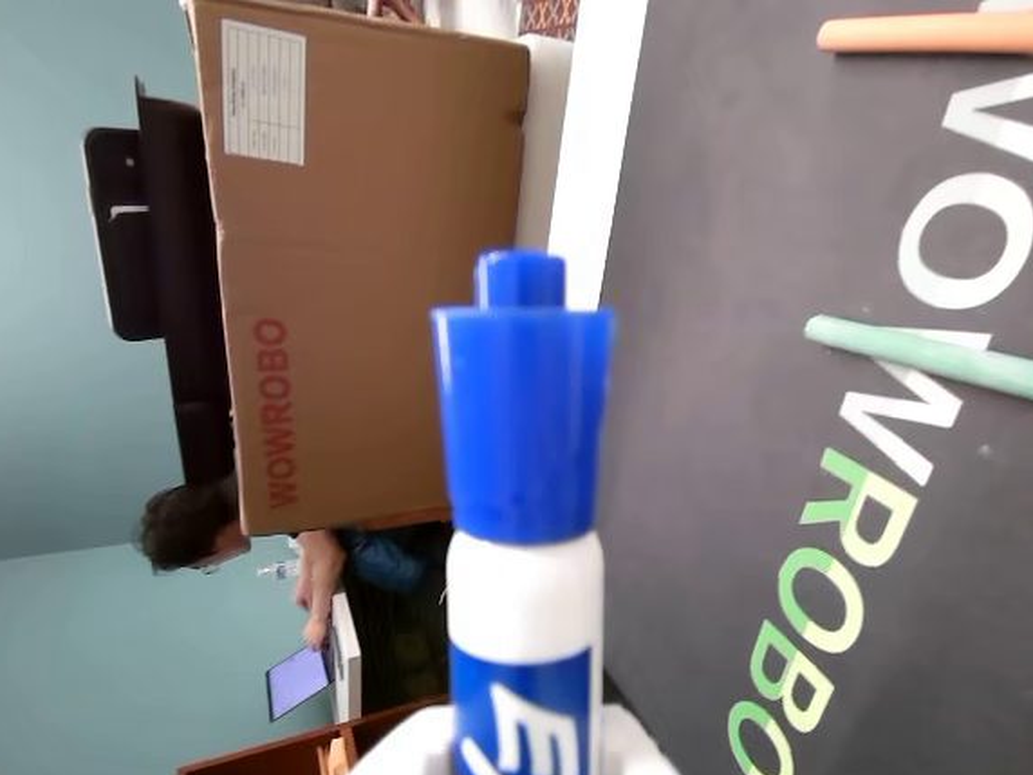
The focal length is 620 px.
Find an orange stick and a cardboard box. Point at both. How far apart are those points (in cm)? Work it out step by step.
Orange stick: pixel (956, 31), depth ≈ 17.4 cm
Cardboard box: pixel (365, 140), depth ≈ 43.9 cm
Offset across the image ≈ 26.2 cm
Depth offset = 43.9 - 17.4 = 26.5 cm
Distance = √(offset across the image² + depth offset²) = √(26.2² + 26.5²) = 37.3 cm
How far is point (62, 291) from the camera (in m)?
2.203
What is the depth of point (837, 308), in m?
0.224
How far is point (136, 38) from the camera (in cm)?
200.8
